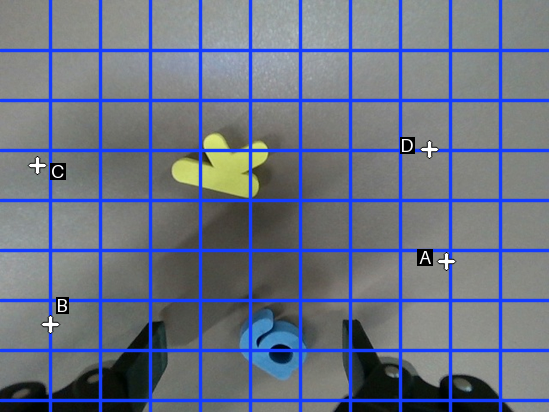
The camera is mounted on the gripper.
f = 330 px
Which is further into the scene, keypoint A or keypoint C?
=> keypoint A
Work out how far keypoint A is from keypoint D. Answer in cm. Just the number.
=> 5.3
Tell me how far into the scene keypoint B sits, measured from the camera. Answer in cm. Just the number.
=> 14.4
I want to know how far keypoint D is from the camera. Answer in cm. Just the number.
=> 13.6
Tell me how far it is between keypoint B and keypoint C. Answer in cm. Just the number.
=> 7.1
